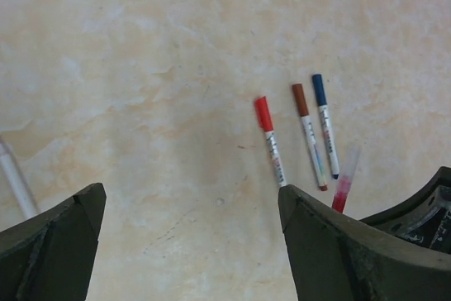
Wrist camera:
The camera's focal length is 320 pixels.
tcp to the red cap @ (261, 103) along the approach axis, how far
8.1 inches

For alignment with the red cap @ (261, 103), what lateral step should the arm take?
right by 3.1 inches

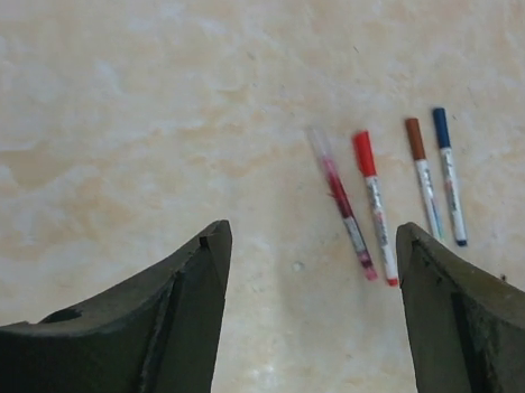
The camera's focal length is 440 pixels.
tcp to the red cap @ (360, 140) along the approach axis, how far
7.7 inches

For alignment with the red cap @ (360, 140), what lateral step should the arm take?
right by 1.5 inches

